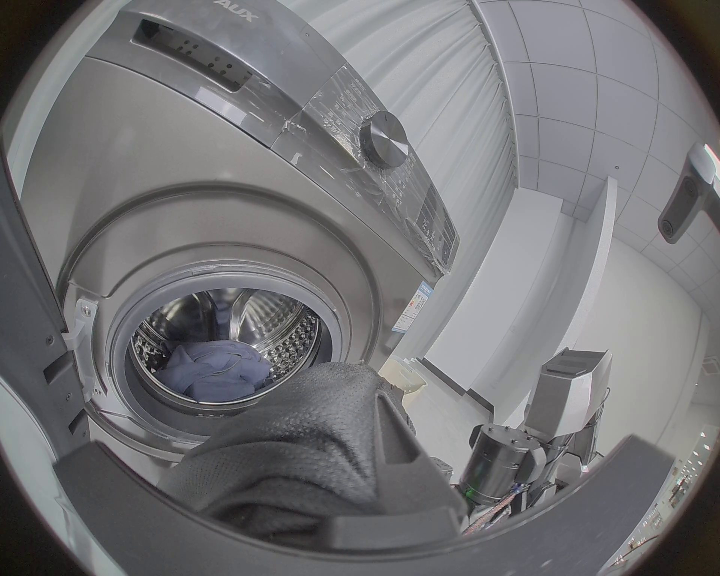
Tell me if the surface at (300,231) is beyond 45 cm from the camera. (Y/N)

N

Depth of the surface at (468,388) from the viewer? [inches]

The camera is separated from the surface at (468,388) by 80.2 in.

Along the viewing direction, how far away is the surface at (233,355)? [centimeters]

Looking through the camera, the surface at (233,355) is about 39.3 cm away.

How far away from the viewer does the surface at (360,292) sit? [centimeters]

The surface at (360,292) lies at roughly 27.6 cm from the camera.

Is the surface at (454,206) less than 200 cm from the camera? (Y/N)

Y

